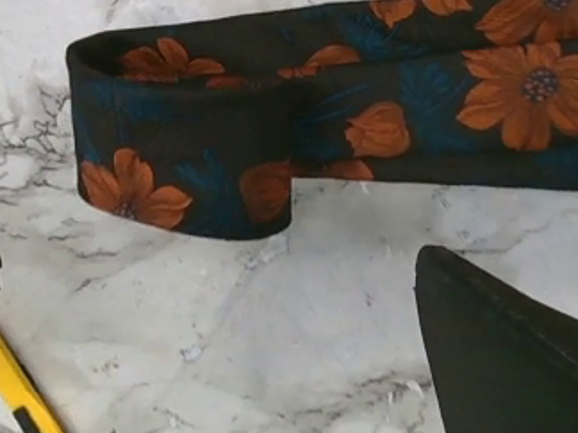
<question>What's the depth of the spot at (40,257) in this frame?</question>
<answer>273 mm.</answer>
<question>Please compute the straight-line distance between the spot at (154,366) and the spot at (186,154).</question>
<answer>110 mm.</answer>
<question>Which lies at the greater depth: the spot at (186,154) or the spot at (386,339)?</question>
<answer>The spot at (386,339).</answer>
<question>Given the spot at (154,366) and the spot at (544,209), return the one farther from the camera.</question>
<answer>The spot at (154,366).</answer>
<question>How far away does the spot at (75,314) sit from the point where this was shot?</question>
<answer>276 mm.</answer>
